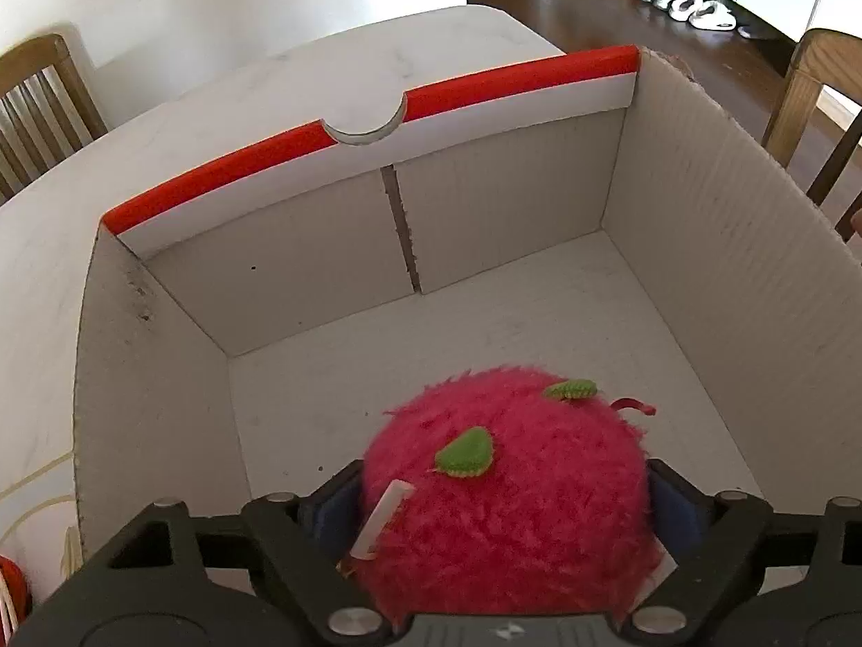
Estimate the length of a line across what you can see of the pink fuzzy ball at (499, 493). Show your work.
Real size ~ 7.0 cm
Edge pixels: (363, 497), (647, 489)
Size in pixels = sqrt((647 - 363)**2 + (497 - 489)**2) = 284 px
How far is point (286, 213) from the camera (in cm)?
16.5
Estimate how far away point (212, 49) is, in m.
0.810
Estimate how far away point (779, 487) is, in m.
0.175
